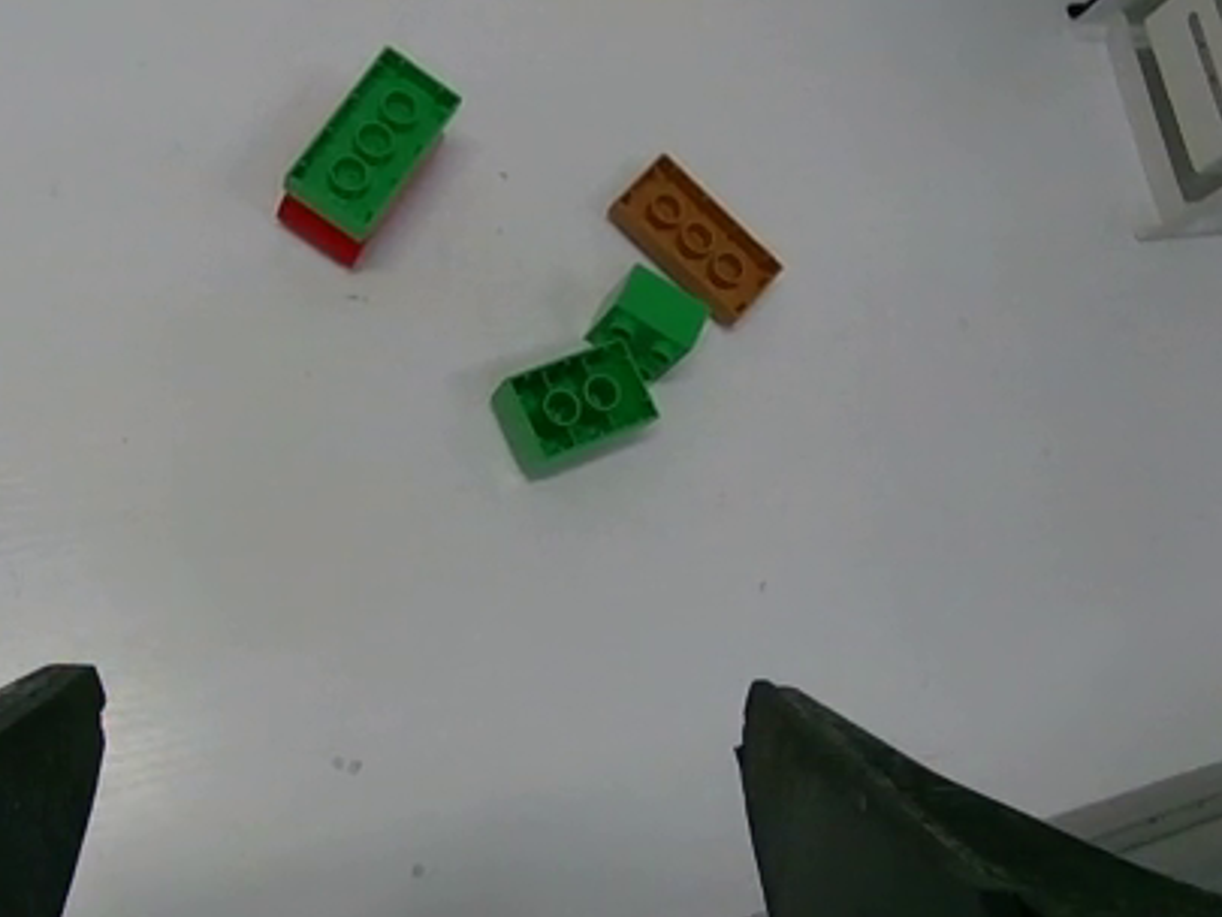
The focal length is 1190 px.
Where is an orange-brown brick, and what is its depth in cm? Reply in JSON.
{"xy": [665, 212], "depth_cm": 44.4}
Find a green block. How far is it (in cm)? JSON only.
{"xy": [351, 173], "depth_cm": 39.2}
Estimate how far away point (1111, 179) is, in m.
0.518
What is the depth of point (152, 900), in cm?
35.3
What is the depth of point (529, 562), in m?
0.407
